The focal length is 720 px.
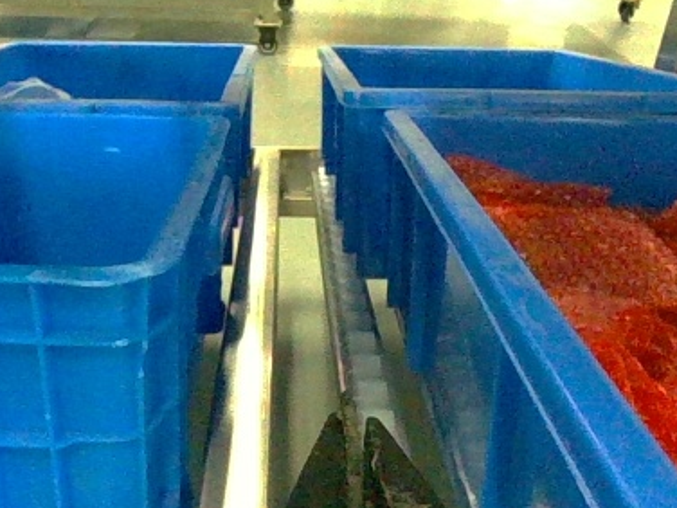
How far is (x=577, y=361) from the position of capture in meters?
0.220

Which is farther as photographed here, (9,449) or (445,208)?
(445,208)

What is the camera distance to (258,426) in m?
0.458

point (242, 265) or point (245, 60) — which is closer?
point (242, 265)

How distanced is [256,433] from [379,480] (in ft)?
1.238

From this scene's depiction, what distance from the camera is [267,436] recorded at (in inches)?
17.99

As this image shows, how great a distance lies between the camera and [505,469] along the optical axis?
304 millimetres

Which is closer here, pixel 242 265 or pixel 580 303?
pixel 580 303

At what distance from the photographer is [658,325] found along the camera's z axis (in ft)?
1.337

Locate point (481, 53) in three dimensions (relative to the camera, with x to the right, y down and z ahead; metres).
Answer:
(0.194, -0.276, 1.011)

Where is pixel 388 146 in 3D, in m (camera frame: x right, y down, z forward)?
(0.040, -0.088, 0.602)

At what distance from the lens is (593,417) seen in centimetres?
19.5

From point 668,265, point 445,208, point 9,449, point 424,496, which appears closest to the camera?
point 424,496

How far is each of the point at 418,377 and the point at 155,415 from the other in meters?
0.253

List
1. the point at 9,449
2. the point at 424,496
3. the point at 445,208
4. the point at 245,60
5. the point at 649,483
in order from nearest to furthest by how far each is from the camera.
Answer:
the point at 424,496 < the point at 649,483 < the point at 9,449 < the point at 445,208 < the point at 245,60

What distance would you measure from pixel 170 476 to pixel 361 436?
0.256 meters

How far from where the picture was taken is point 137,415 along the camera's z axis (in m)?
0.288

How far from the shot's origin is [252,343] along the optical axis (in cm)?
54.3

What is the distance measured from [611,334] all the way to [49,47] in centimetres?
84.0

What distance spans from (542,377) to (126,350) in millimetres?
152

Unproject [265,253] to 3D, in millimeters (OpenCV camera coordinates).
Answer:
(-73, -1, 711)

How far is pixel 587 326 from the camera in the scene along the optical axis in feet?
1.278

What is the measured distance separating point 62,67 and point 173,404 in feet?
2.570
